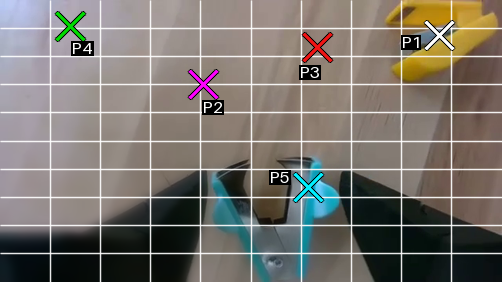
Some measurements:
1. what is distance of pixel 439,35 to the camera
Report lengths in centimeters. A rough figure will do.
approximately 11 centimetres
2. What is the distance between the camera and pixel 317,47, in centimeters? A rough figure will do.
approximately 12 centimetres
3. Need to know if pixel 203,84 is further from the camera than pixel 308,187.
yes
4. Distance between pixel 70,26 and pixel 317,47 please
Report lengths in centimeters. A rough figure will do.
approximately 12 centimetres
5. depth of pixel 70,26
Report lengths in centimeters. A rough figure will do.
approximately 12 centimetres
